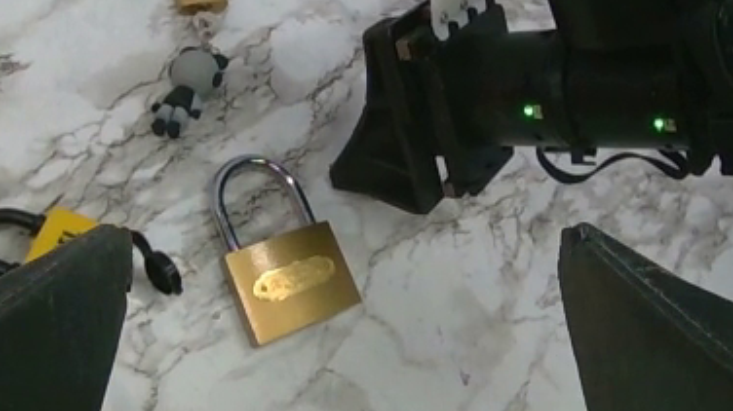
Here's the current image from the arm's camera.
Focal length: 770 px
From the camera's view, the panda charm is located, with respect to the hand, on the left.
The correct sideways move for the gripper to avoid the brass padlock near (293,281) is to the right.
Vertical direction in the photo, the brass padlock to the panda charm: up.
